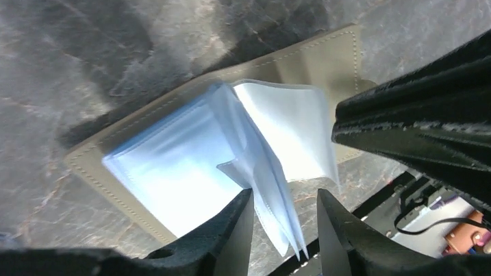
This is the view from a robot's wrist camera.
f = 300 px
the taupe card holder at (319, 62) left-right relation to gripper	Right
